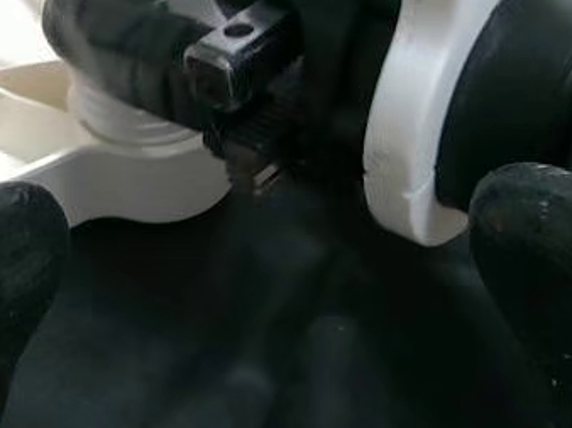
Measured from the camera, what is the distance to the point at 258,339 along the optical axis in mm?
192

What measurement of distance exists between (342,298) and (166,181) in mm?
61

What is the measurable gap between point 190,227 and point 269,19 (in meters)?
0.097

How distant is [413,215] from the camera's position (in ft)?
0.421

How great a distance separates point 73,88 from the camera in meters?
0.188

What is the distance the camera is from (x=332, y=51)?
0.129 m

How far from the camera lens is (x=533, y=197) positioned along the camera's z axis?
0.085 meters

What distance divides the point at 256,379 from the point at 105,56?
9.2cm

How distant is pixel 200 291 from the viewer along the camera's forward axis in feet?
0.653

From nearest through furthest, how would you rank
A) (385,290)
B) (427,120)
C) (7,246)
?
(7,246) < (427,120) < (385,290)

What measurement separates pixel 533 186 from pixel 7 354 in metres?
0.066

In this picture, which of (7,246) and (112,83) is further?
(112,83)

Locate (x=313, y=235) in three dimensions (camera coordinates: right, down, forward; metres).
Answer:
(0.008, 0.007, 0.217)

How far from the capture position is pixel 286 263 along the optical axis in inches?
8.24

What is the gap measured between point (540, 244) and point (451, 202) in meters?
0.047

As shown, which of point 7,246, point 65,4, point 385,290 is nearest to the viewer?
point 7,246

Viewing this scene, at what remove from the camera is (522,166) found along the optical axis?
0.093 m

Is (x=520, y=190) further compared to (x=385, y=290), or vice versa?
(x=385, y=290)

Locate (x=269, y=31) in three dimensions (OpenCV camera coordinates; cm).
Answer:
(-0.3, -3.5, 12.8)

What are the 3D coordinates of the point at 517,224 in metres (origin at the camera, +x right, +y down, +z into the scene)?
(0.028, 0.001, 0.088)

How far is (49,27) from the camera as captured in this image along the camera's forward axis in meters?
0.169

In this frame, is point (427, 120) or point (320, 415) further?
point (320, 415)

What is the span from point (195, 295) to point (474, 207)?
0.114 meters
